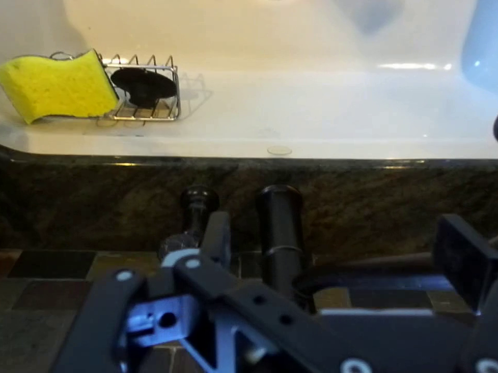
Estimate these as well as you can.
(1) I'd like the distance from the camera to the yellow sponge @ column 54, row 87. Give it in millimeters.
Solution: 444 millimeters
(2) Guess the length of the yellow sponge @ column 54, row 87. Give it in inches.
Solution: 4.7 inches
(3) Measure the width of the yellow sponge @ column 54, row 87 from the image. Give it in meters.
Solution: 0.065 meters
